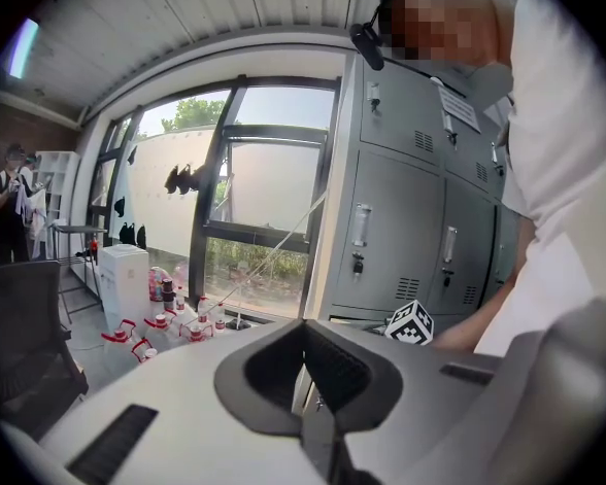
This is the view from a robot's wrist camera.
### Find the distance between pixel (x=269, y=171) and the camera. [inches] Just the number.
46

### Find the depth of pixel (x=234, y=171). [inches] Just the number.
47

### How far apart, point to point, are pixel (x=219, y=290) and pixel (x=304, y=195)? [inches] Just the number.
43

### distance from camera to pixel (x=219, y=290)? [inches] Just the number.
49

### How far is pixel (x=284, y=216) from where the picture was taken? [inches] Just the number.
47

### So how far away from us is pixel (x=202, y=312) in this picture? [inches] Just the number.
36

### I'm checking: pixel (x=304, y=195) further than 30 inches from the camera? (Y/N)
Y.

